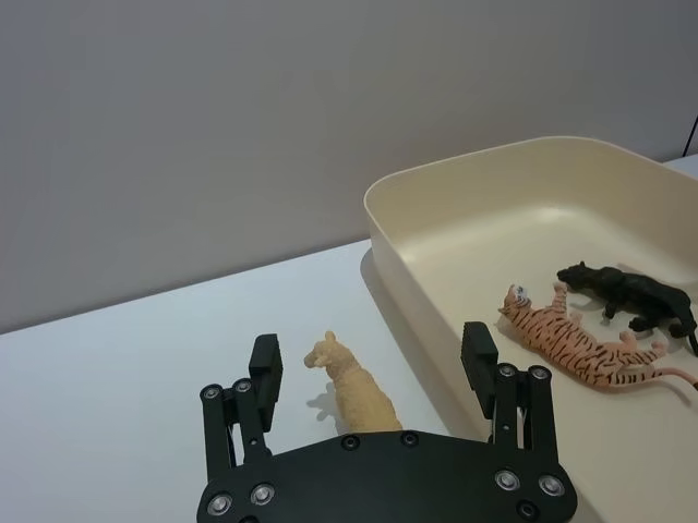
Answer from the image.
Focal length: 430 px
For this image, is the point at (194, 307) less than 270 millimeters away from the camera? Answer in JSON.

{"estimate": false}

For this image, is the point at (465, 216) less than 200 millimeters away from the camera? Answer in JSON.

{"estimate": false}

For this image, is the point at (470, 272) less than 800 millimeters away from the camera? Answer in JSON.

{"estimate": true}

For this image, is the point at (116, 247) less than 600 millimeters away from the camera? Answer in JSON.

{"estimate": true}

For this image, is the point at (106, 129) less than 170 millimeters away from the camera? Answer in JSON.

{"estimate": false}

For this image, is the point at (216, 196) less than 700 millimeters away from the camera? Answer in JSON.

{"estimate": true}

